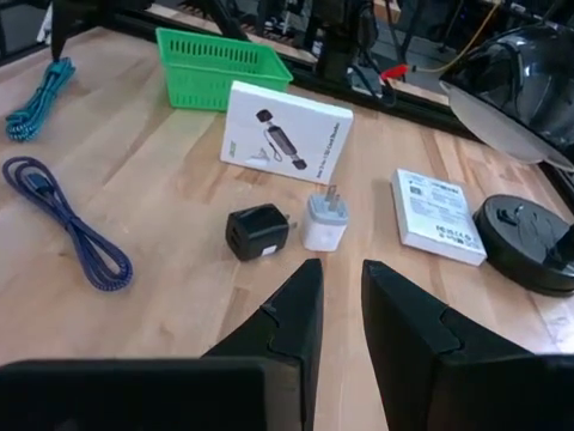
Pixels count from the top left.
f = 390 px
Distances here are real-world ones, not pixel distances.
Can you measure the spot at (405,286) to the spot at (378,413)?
approx. 19.0 cm
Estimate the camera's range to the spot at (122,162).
approx. 36.8 cm
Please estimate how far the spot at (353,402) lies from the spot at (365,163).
approx. 30.0 cm
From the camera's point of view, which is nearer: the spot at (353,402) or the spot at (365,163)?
the spot at (353,402)
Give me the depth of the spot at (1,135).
approx. 35.6 cm
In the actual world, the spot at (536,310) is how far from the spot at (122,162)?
approx. 40.3 cm
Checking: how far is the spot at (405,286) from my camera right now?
approx. 8.5 cm
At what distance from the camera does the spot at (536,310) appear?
approx. 34.1 cm
